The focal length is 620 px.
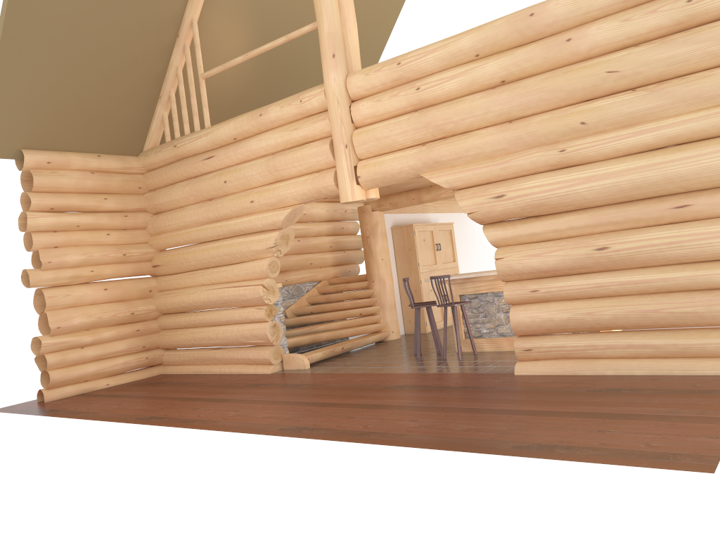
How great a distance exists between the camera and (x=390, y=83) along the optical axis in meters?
8.88

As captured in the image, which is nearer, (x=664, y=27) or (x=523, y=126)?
(x=664, y=27)

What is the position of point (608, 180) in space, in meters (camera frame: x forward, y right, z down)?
(7.04, 2.80, -1.01)

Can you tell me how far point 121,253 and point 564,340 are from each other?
8.41 metres

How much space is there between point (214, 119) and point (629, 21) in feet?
29.3

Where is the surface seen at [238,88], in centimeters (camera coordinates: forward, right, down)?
(1339, -261, -389)

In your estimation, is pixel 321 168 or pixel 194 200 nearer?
pixel 321 168

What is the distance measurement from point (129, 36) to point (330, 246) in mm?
5840

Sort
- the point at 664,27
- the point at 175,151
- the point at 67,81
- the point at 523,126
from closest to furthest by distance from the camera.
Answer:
the point at 664,27 → the point at 523,126 → the point at 67,81 → the point at 175,151

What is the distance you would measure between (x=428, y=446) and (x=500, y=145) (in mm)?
4173

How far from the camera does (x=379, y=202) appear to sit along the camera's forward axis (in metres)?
13.1

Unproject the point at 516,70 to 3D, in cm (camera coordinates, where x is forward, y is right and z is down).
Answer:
(776, 195, -248)

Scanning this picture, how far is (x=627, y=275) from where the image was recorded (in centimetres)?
707

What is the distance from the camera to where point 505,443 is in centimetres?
515

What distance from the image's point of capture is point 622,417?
5.45 metres

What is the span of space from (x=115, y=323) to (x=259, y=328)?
3.12 meters

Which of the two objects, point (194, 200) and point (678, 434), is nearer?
point (678, 434)

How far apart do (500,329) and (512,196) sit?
9.41 feet

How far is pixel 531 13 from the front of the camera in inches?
296

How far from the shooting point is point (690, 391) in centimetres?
602

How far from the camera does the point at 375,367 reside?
9.88 meters

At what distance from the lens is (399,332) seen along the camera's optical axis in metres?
13.4

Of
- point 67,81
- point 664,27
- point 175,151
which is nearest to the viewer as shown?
point 664,27
